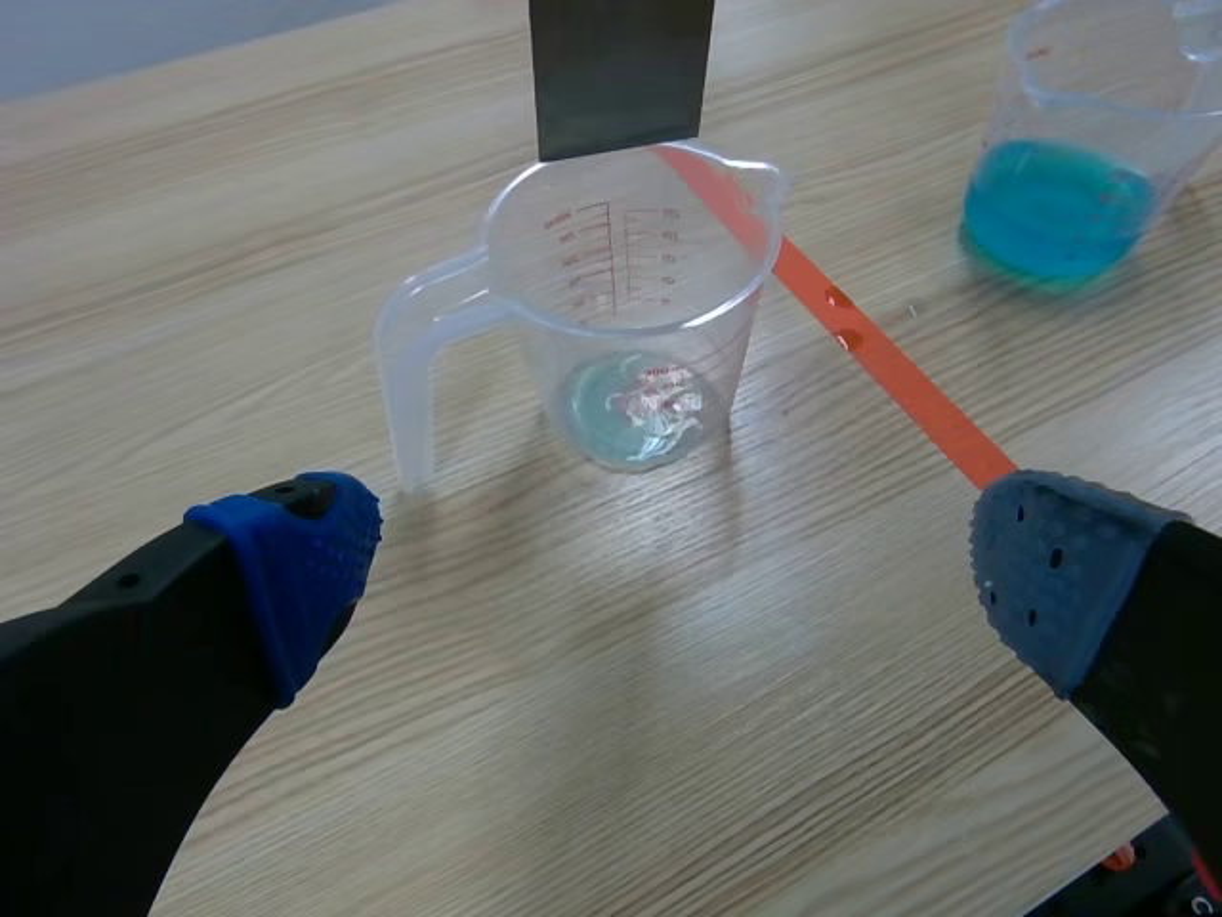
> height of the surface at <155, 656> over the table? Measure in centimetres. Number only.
16.9
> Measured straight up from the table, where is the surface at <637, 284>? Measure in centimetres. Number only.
3.3
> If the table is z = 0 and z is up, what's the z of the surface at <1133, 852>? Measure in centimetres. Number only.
0.0
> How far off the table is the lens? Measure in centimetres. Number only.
23.8
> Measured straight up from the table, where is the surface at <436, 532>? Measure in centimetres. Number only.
0.0
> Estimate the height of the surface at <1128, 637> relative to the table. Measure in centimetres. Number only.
16.2
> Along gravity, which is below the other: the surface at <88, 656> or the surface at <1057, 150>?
surface at <1057, 150>
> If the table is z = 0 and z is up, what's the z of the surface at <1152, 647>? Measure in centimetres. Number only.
16.5
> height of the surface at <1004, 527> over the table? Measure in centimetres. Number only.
15.2
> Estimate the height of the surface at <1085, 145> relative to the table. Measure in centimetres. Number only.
6.9
